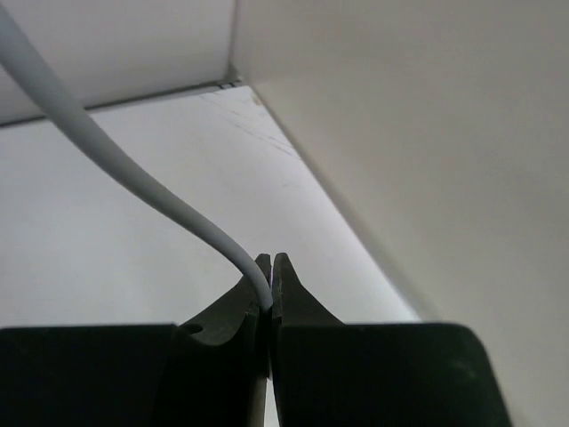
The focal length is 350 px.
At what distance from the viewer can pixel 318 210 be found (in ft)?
2.181

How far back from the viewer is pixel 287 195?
66.9 centimetres

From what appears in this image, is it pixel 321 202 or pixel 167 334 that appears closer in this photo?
pixel 167 334

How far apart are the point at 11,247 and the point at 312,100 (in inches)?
21.14

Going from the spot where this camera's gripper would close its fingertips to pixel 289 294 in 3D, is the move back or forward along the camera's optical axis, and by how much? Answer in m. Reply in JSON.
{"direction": "back", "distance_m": 0.051}

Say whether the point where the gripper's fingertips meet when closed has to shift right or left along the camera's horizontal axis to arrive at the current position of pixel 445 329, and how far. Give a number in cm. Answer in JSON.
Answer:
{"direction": "right", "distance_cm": 2.1}

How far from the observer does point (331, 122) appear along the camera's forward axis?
0.624m

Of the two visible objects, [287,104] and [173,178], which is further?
[287,104]

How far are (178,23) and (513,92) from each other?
0.649 meters

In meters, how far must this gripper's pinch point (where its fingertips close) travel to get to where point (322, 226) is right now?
0.502

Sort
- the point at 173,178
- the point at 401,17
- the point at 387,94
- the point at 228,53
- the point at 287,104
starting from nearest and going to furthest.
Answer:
the point at 401,17 < the point at 387,94 < the point at 173,178 < the point at 287,104 < the point at 228,53

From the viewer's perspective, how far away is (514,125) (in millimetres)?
364

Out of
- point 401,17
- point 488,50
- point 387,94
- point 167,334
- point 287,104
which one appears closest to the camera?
point 167,334

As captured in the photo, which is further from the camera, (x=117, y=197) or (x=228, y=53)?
(x=228, y=53)

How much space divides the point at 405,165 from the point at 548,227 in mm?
196

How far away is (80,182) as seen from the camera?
1.930ft

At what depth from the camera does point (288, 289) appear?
4.06 inches

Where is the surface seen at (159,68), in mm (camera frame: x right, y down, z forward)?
(-284, -331, 781)

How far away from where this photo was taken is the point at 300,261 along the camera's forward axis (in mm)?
595

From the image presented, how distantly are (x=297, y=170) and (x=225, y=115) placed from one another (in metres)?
0.201

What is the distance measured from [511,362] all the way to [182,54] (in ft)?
2.763

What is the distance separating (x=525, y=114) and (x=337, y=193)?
362mm

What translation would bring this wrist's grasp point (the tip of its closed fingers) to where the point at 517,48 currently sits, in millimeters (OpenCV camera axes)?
(231, -183, 189)

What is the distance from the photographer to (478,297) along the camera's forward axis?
0.482m

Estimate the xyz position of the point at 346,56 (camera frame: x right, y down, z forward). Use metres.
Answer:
(0.092, -0.246, 0.538)

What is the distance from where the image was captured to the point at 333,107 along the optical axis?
1.977 feet

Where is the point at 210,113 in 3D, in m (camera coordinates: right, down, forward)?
(-0.162, -0.218, 0.746)
